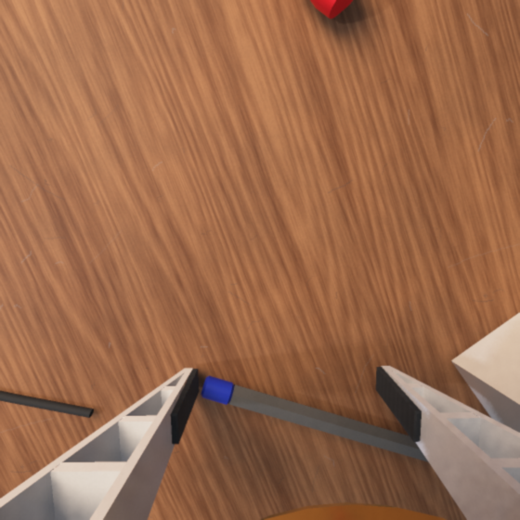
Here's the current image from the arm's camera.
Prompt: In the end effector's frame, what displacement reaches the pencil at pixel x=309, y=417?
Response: 0.9 cm to the right; 1.4 cm down; 0.4 cm back

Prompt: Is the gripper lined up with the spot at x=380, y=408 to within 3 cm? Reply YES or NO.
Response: NO

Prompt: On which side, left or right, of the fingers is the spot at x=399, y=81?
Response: right

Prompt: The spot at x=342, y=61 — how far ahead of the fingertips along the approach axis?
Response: around 0.6 cm

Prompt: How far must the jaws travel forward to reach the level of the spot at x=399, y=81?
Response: around 0.6 cm

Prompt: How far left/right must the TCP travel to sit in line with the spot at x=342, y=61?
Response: 2.0 cm to the right

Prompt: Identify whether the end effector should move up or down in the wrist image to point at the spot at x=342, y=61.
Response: up

